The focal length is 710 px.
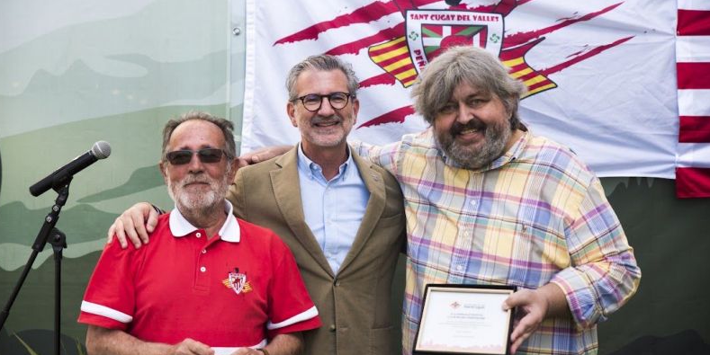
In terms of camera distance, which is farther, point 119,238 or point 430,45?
point 430,45

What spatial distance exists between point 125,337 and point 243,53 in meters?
2.22

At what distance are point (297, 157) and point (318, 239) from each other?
386mm

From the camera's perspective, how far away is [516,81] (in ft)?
9.05

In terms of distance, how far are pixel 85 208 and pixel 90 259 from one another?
1.02 feet

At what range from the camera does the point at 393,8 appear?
4.15m

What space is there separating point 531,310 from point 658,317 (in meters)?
2.48

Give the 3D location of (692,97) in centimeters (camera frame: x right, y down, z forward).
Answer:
(204, -49, 429)

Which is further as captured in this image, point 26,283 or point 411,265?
point 26,283

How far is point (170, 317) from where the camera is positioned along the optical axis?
2339mm

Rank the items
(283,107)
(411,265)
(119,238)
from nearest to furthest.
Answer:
(119,238) → (411,265) → (283,107)

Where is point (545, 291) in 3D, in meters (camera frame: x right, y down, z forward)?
(0.66, 0.40, 2.45)

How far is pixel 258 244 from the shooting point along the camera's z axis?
8.35 ft

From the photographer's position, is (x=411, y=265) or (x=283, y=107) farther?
(x=283, y=107)

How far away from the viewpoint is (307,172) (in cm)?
301

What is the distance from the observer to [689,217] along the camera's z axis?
174 inches

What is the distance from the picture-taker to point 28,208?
4.28m

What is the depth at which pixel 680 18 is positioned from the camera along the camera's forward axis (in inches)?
168

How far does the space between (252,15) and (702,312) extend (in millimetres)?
3348

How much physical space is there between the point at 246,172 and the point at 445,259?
93 cm

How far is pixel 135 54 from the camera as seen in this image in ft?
13.8

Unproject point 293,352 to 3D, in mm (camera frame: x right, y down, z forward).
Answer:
(-218, 626, 2525)

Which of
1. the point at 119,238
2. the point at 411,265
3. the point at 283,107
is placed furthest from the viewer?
the point at 283,107
